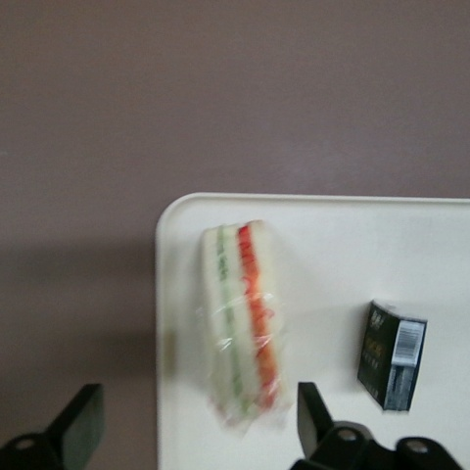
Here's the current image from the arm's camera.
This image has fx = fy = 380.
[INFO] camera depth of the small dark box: 286 millimetres.
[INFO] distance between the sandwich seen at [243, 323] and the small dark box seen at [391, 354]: 125 millimetres.
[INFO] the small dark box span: 73 millimetres.
